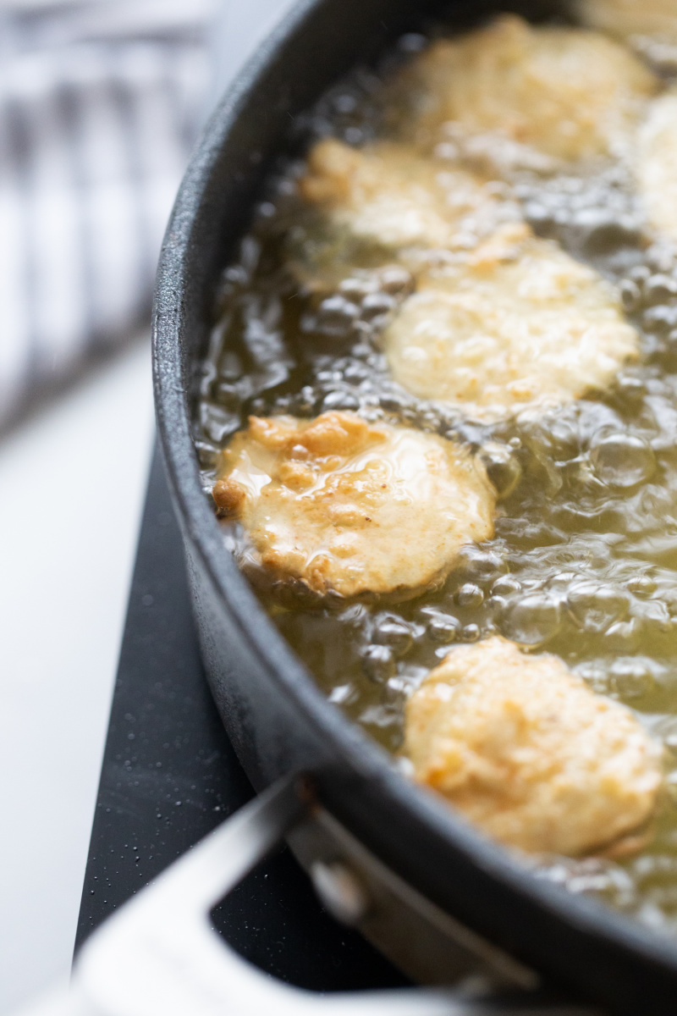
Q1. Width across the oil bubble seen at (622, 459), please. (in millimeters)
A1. 13 millimeters

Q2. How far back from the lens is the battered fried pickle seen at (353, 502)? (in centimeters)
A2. Somewhere near 26.8 centimeters.

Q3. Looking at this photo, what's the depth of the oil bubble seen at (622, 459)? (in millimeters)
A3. Around 280 millimeters.

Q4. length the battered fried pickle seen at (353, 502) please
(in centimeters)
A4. Around 5.2 centimeters, longest side.

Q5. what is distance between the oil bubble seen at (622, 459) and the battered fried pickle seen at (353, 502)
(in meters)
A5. About 0.055 meters.

